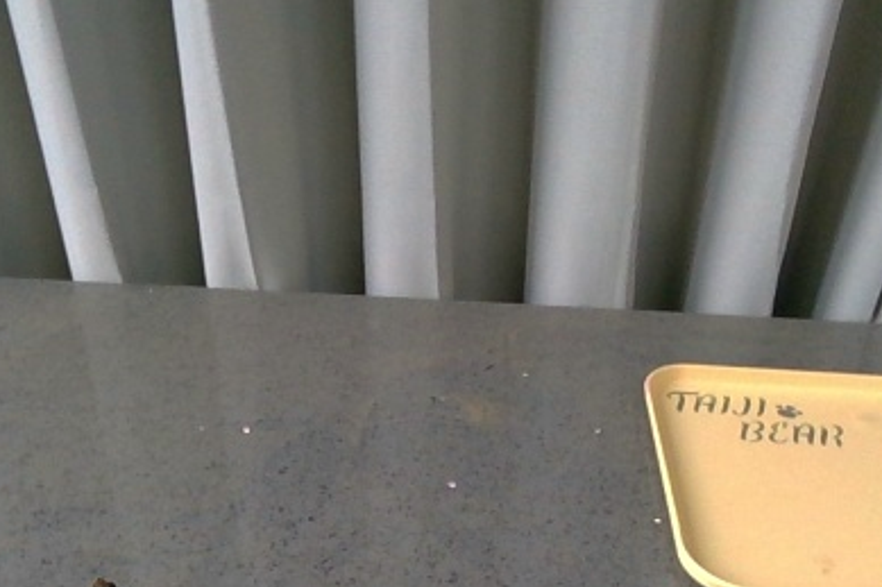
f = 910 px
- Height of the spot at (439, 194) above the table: 9.3 centimetres
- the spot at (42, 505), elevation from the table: 0.0 centimetres
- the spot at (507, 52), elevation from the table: 18.7 centimetres
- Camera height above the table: 30.8 centimetres
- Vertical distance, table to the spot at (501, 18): 21.0 centimetres
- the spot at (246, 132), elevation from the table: 14.0 centimetres
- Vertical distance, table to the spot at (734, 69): 18.2 centimetres
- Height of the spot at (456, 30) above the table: 20.6 centimetres
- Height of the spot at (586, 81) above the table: 17.6 centimetres
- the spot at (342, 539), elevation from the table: 0.0 centimetres
